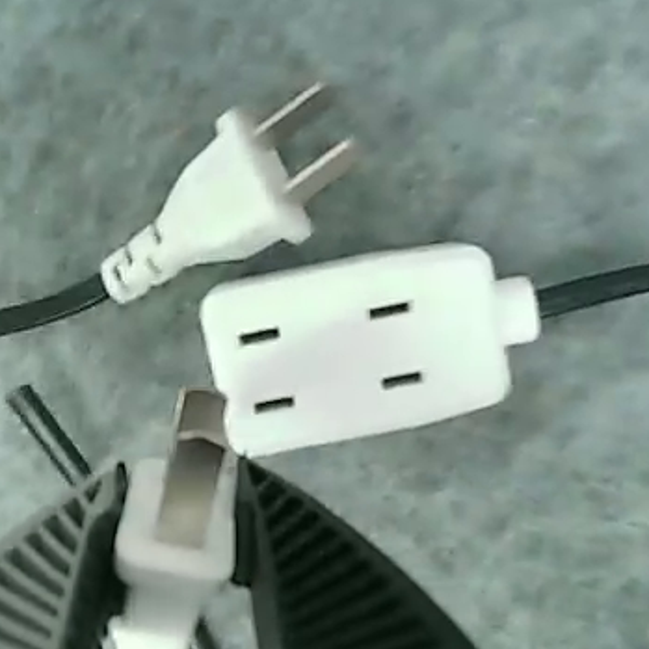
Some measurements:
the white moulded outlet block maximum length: 2in
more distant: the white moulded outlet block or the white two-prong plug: the white moulded outlet block
